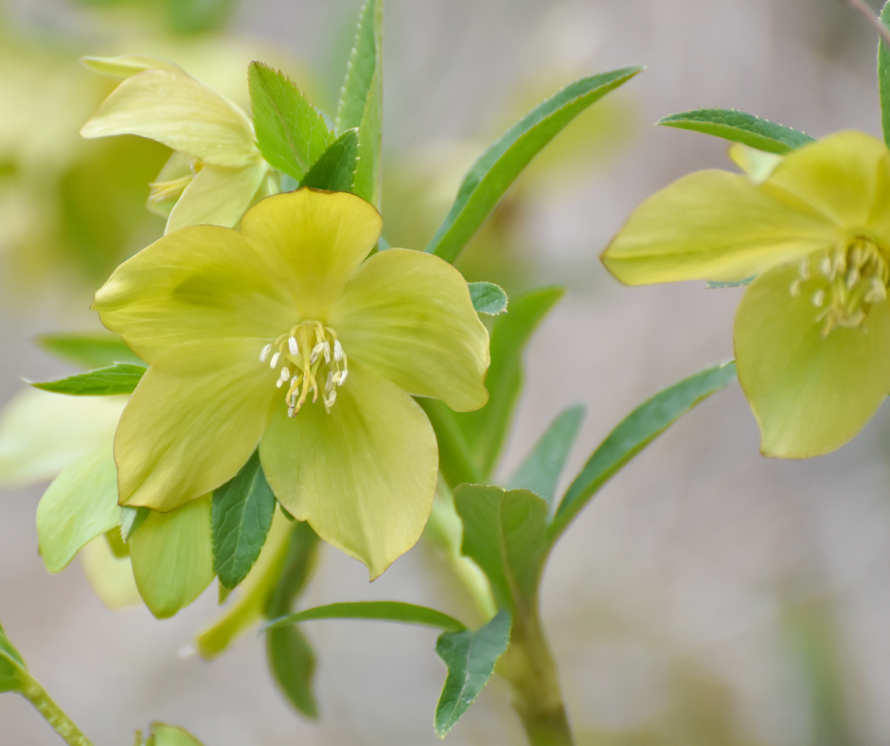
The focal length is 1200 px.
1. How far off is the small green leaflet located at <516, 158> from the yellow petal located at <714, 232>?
3.5 cm.
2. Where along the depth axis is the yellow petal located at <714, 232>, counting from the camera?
14.7 cm.
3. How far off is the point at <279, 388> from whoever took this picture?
16.4 cm.
